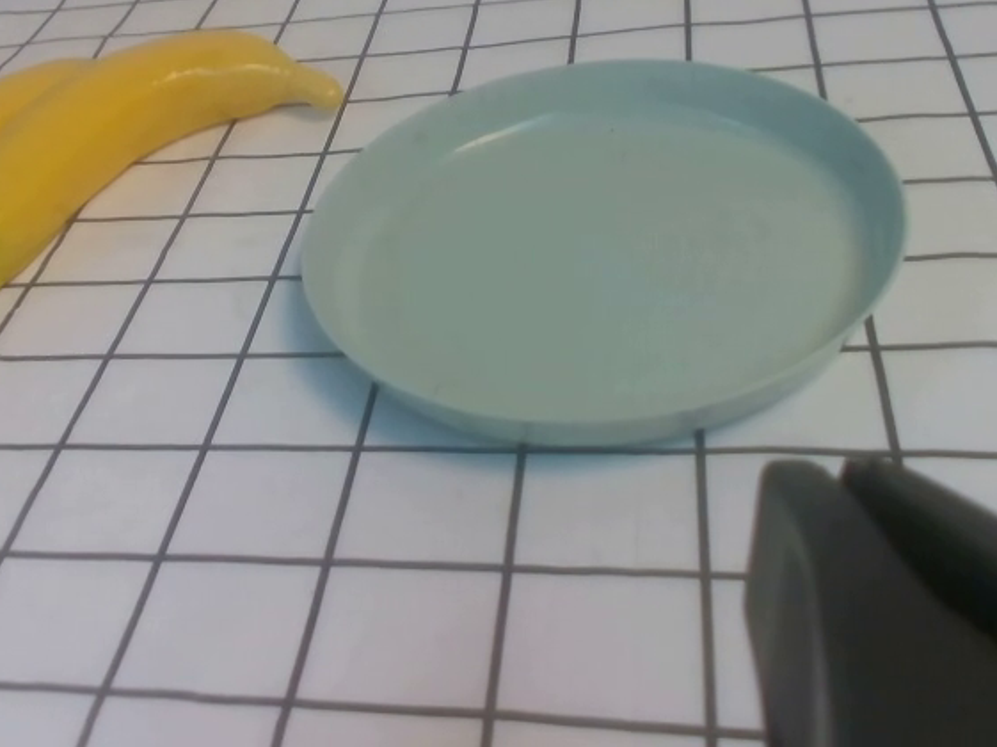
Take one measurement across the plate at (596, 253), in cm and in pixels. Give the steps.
Actual size ≈ 19.0 cm
Edge pixels: (304, 254), (901, 254)
Apparent size = 901 - 304 = 597 px
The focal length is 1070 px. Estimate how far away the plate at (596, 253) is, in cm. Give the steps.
Distance = focal length * actual size / apparent size = 1070 * 19.0 / 597 = 34.1 cm
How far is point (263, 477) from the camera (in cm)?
32.0
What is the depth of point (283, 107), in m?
0.49
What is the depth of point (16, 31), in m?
0.61
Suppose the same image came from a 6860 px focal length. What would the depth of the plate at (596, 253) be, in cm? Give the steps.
Distance = focal length * actual size / apparent size = 6860 * 19.0 / 597 = 218.3 cm
